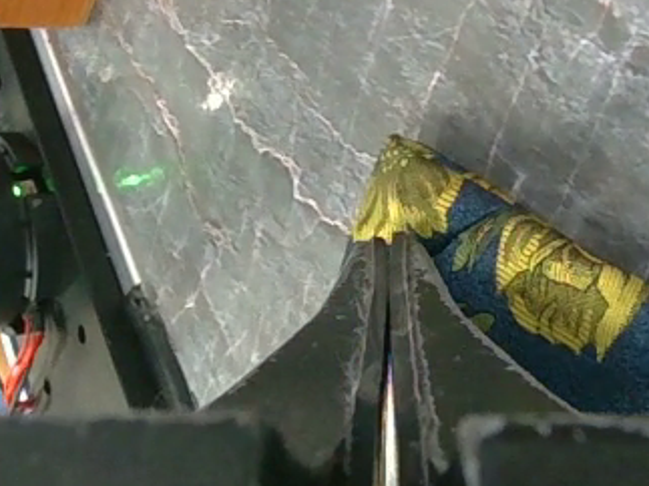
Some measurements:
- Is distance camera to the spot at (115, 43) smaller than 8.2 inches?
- No.
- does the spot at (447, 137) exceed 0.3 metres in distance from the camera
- No.
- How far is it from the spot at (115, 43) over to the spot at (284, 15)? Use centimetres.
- ~8.7 centimetres.
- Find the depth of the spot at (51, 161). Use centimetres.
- ~29.0 centimetres.
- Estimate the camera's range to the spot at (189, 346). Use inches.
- ~9.8 inches.
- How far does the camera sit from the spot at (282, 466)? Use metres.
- ~0.040 metres.
